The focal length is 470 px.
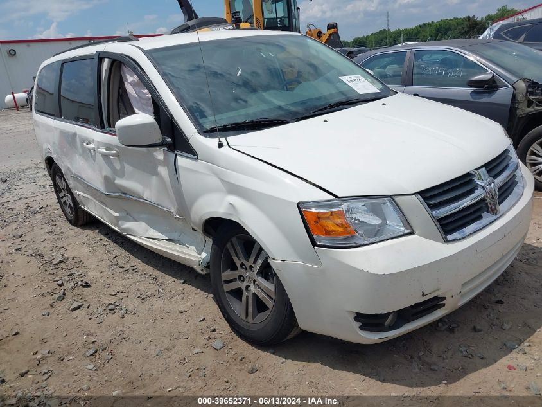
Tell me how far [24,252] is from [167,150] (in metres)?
2.71

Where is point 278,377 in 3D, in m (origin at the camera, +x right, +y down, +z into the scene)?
(0.04, 0.96, 2.61)

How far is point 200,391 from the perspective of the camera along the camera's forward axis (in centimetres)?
259

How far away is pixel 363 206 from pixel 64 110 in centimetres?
348

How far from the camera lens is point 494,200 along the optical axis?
2.57 m

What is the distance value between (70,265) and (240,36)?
103 inches

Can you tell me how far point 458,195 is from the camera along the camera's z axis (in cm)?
245

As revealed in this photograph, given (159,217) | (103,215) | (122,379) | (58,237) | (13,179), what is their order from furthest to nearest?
(13,179) > (58,237) > (103,215) > (159,217) > (122,379)

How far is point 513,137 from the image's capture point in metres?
5.09

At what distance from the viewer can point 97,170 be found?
406cm

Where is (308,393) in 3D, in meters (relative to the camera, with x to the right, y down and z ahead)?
(0.20, 0.99, 2.45)

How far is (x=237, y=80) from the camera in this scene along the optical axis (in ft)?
10.7

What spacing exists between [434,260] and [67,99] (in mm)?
3762

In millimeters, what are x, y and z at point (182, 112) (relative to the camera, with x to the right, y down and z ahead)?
(-557, -576, 2981)

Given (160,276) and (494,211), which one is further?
(160,276)

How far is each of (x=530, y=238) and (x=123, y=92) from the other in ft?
11.5

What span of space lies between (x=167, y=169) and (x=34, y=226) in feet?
10.8

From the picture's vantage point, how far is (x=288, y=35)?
163 inches

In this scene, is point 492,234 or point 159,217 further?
point 159,217

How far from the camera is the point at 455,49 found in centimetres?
555

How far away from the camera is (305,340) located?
9.46ft

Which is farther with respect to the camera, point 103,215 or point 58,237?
point 58,237

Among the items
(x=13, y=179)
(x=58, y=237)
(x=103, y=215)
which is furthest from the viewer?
(x=13, y=179)
